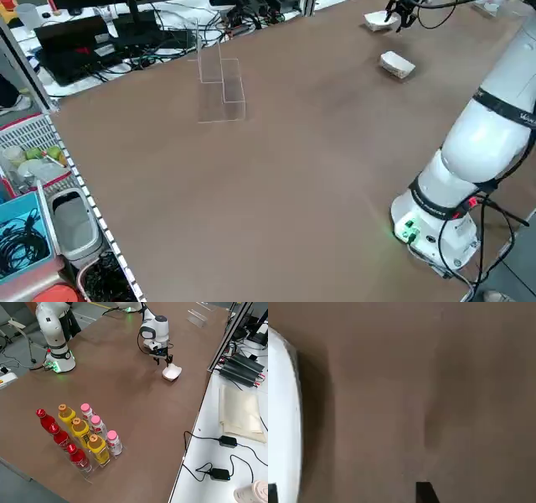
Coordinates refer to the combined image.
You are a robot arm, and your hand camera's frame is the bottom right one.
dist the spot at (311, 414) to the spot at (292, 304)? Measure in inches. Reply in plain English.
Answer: Roughly 2.7in.
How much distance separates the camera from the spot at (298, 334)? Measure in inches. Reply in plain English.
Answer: The spot at (298, 334) sits about 6.8in away.
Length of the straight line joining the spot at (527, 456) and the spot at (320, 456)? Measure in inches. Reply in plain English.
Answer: That's roughly 4.8in.
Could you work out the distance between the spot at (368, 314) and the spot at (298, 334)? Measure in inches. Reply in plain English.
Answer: Straight line: 1.7in.
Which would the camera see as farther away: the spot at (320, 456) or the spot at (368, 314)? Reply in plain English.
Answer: It would be the spot at (320, 456).
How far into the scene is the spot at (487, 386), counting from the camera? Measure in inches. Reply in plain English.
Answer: 6.7in.
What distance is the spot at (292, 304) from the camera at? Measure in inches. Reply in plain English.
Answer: Somewhere near 6.6in.
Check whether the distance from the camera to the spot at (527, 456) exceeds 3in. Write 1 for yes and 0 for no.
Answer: 1
